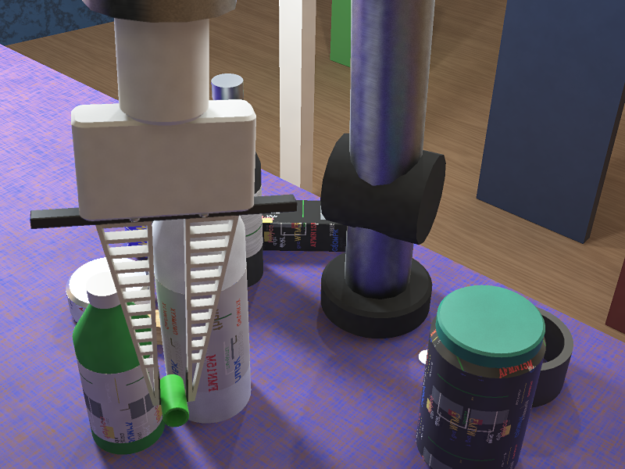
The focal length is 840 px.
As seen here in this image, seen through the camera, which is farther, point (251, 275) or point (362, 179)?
point (251, 275)

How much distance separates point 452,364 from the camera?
0.637 metres

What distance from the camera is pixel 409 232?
771 mm

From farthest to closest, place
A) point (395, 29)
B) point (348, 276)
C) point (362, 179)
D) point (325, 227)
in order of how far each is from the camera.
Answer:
1. point (325, 227)
2. point (348, 276)
3. point (362, 179)
4. point (395, 29)

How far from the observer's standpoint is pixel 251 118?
0.401 m

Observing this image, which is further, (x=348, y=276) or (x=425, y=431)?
(x=348, y=276)

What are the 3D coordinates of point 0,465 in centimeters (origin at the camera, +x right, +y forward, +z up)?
(-26.5, 71.6, -19.6)

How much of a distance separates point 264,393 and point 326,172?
21.4 cm

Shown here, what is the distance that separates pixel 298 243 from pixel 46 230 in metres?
0.298

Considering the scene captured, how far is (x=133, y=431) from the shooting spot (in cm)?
71.3

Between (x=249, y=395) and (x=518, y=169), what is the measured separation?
1759mm

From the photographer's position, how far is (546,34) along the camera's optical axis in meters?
2.143

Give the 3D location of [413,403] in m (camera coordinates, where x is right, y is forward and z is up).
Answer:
(0.094, 0.780, -0.156)

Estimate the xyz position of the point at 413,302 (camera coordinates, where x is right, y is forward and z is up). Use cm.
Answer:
(10.1, 84.3, -6.7)

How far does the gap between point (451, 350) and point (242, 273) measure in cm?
17.8

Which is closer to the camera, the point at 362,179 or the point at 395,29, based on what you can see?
the point at 395,29

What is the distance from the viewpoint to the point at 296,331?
857 millimetres

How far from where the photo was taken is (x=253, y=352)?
2.725ft

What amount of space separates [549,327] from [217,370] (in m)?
0.322

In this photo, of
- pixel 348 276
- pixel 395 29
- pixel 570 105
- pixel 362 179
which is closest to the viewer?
pixel 395 29

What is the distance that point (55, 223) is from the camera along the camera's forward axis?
41.1 centimetres

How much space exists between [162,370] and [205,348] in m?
0.352

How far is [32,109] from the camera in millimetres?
1230
